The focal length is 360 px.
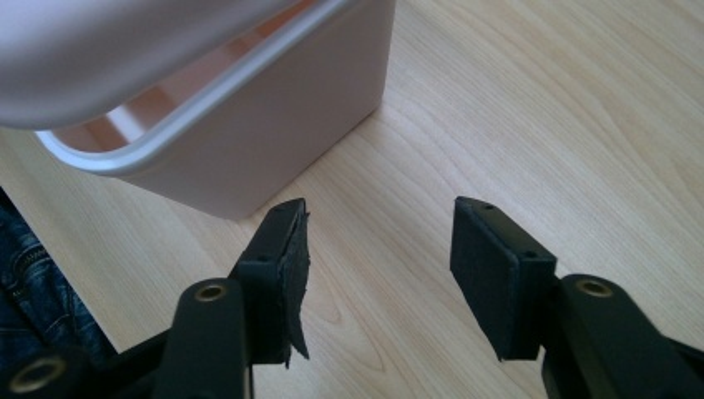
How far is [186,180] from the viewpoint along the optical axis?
0.494 ft

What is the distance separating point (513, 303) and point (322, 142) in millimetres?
176

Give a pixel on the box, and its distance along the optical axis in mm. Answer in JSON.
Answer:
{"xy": [274, 142], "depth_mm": 180}

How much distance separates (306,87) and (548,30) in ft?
0.705

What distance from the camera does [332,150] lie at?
253 mm

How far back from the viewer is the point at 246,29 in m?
0.107

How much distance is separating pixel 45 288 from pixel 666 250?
16.87 inches

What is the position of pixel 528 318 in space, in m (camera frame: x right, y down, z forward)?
(0.036, 0.024, 0.073)

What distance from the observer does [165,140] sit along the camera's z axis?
0.119m

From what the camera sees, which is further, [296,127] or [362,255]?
[362,255]

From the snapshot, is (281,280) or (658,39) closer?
(281,280)

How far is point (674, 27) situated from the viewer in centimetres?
26.5

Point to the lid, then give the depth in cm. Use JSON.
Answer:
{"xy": [100, 50], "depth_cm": 8.1}

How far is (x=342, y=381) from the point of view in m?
0.220

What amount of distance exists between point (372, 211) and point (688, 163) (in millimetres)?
215

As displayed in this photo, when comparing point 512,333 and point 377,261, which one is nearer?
point 512,333

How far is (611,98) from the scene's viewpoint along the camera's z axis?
0.835 ft

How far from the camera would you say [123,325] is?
23.1 centimetres

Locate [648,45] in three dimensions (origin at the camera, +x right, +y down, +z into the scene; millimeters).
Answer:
(218, -112, 263)
